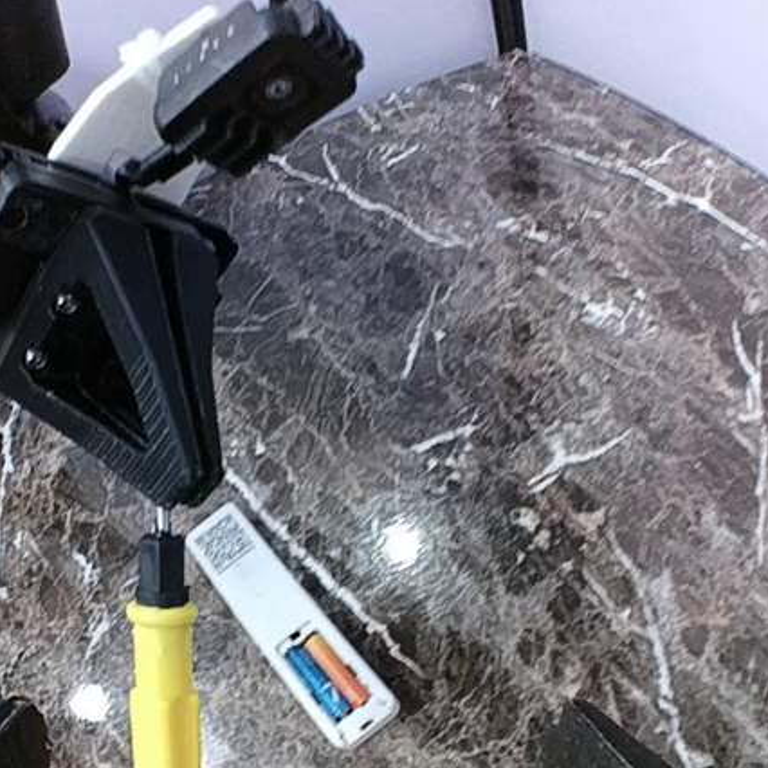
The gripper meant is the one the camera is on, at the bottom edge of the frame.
Q: am I lined up on the yellow handle to within 3.7 cm
A: nope
